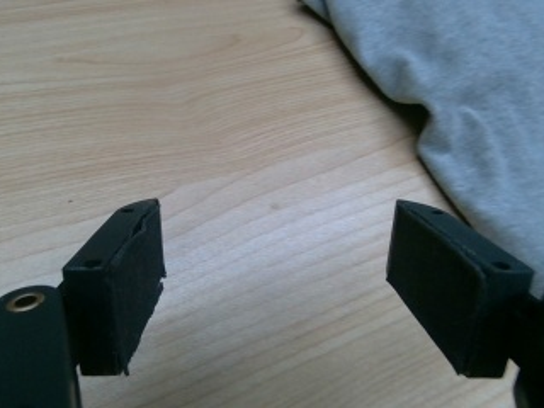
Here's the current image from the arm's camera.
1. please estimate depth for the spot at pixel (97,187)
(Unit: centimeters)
Around 14.4 cm.
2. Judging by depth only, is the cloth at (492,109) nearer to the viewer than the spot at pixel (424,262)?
no
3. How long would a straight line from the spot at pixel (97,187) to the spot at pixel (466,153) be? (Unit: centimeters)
That's roughly 16.3 cm.
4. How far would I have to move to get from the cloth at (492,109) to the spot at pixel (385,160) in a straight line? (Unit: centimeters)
Around 5.6 cm, point to point.
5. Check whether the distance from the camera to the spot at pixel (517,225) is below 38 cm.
yes
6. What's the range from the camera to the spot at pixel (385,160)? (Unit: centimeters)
Looks like 17.9 cm.
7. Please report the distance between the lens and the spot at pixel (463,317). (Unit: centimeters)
7.4 cm, roughly.
